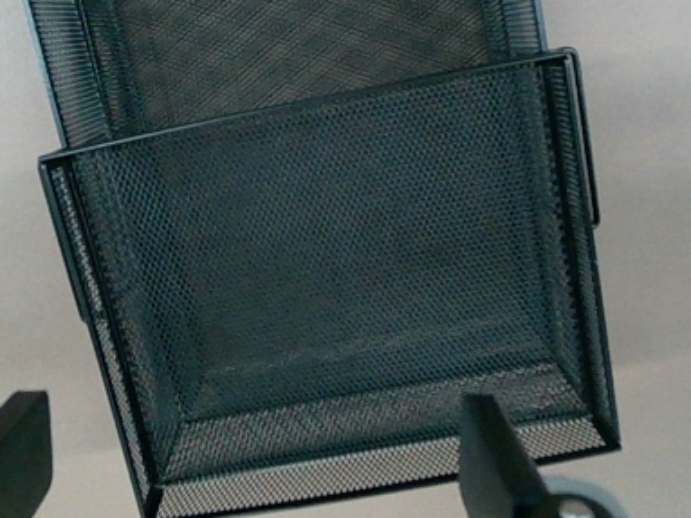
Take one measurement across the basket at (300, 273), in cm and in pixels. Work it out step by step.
Real span ≈ 25.1 cm
Opposite edges: (93, 338), (592, 249)
Span in pixels = √((592 - 93)² + (338 - 249)²) = 507 px
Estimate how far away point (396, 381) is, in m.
0.460
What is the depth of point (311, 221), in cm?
47.9
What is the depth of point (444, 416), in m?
0.392
